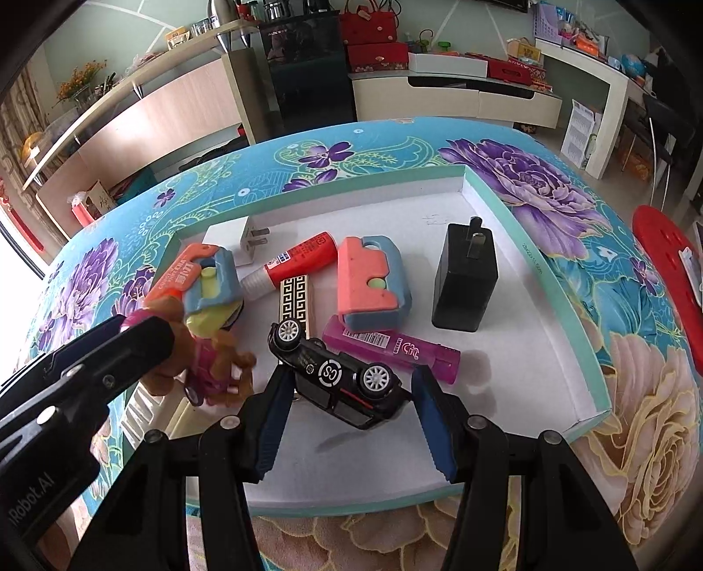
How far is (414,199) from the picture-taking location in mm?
229

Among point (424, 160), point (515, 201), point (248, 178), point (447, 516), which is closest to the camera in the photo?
point (447, 516)

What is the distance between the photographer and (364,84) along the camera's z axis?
2.960 feet

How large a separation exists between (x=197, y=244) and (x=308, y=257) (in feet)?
0.286

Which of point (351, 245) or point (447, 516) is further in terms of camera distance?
point (351, 245)

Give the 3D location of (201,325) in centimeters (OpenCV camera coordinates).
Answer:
(-8.1, 1.3, 13.1)

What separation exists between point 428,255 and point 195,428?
19.8 cm

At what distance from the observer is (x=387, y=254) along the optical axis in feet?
0.554

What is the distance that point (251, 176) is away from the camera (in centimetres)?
29.0

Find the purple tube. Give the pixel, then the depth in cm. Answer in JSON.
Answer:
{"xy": [396, 349], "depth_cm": 14.4}

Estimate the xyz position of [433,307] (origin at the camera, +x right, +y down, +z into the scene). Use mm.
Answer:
(52, 3, 165)

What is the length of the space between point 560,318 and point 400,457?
0.417ft

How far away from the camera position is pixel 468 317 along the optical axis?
14.2 cm

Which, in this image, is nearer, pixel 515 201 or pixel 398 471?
pixel 398 471

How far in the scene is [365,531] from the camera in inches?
4.04

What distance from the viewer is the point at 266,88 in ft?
3.364

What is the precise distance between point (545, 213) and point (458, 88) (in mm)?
1241

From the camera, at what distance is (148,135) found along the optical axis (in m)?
0.940
